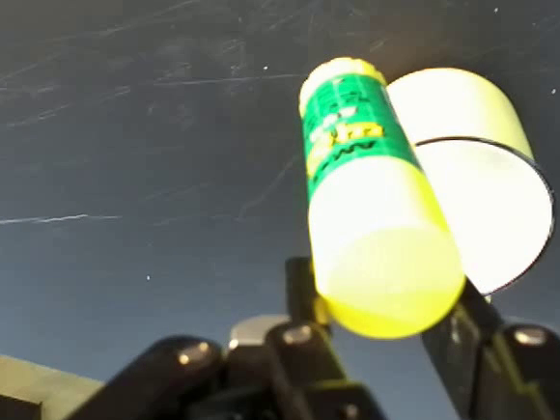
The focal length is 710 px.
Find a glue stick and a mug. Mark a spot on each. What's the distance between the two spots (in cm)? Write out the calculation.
Glue stick: at (367, 166), depth ≈ 15.9 cm
Mug: at (492, 206), depth ≈ 32.1 cm
Gap in the image plane ≈ 8.4 cm
Depth gap = 32.1 − 15.9 = 16.2 cm
Straight-line distance = √(gap in the image plane² + depth gap²) = √(8.4² + 16.2²) = 18.2 cm
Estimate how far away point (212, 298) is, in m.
0.50
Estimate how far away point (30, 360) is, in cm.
57.4
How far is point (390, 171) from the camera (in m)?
0.16
